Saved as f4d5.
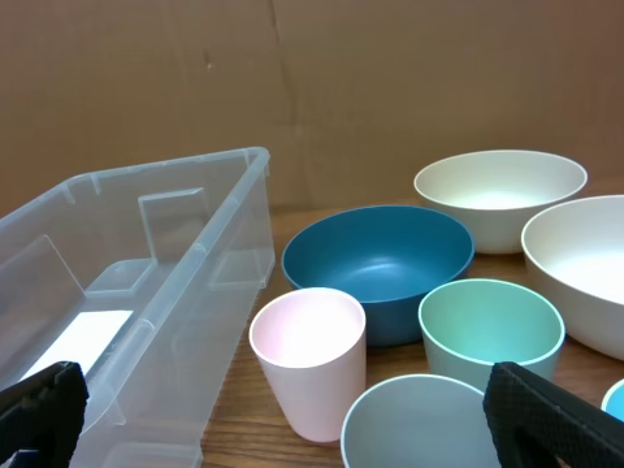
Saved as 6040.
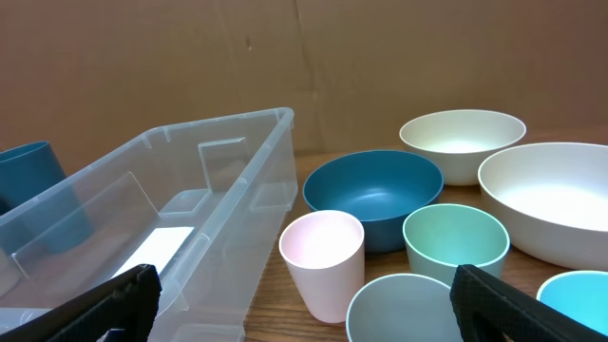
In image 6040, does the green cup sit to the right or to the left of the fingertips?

right

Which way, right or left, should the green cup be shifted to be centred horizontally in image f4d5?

left

